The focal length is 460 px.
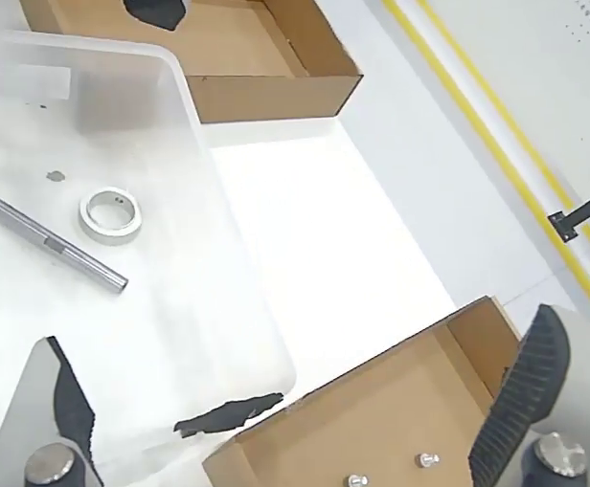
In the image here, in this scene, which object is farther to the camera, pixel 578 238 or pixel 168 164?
pixel 578 238

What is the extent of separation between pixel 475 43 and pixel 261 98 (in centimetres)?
185.6

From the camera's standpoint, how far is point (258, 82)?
0.496 metres

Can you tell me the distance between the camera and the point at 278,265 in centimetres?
45.0

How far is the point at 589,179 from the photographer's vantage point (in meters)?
1.788

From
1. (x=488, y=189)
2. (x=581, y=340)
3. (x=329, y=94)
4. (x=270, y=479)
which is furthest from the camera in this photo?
(x=488, y=189)

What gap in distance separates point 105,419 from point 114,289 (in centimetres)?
9.9

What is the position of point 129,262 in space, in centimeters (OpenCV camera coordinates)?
(-14.0, 2.1, 38.3)

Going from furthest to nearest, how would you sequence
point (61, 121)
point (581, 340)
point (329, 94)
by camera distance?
point (329, 94) > point (61, 121) > point (581, 340)

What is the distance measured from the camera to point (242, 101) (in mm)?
508

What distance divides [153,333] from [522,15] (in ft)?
6.716

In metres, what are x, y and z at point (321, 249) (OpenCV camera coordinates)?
(0.023, 0.013, 0.484)

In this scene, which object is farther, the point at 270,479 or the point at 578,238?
the point at 578,238

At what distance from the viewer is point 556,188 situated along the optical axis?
1.879m

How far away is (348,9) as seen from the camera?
2.001 metres

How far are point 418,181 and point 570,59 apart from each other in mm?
805

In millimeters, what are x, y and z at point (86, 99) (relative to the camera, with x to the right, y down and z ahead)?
(-176, -116, 394)

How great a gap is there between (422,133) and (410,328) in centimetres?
145.0

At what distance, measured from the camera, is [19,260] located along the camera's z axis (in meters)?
0.344

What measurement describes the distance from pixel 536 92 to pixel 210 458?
203.5 cm

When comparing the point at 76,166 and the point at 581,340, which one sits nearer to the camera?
the point at 581,340

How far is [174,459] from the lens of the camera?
31.5cm

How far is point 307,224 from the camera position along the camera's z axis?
0.495 meters
